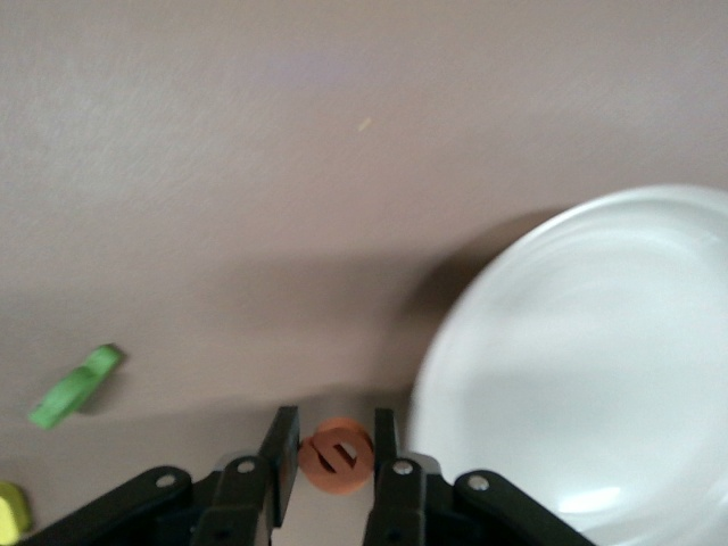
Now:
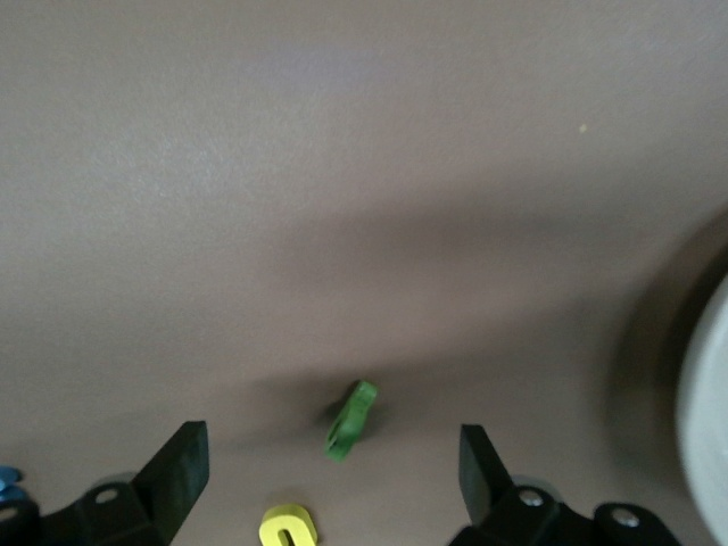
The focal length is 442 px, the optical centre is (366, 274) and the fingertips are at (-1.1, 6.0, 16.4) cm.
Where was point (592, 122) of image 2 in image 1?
[374, 116]
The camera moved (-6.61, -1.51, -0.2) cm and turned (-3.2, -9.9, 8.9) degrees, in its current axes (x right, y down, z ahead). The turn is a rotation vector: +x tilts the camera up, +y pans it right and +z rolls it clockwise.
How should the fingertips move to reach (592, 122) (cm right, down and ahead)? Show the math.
In image 1: (374, 116)
Lens distortion: small
With the camera's turn undone = (374, 116) rotated by (3.2, 9.9, -8.9) degrees = (424, 80)
Shift in x = 424 - 592 = -168 px
Pixels from centre = 424 - 366 = 58 px
Depth = (focal length * move right - pixels from centre * move ahead) / shift = (442 * (-6.61) - 58 * (-0.2)) / (-168) = (-2921.62 - (-11.6)) / (-168) = -2910.02 / (-168) = 17.3 cm
Right of the camera = (x - centre x) * depth / focal length = (592 - 366) * 17.3 / 442 = 8.8 cm
Down from the camera = (y - centre y) * depth / focal length = (122 - 274) * 17.3 / 442 = -5.9 cm
From the fingertips = (right, down, depth) - fingertips = (8.8, -5.9, 17.3) - (-1.1, 6.0, 16.4) = (9.9, -11.9, 0.9) cm
Between the fingers? no
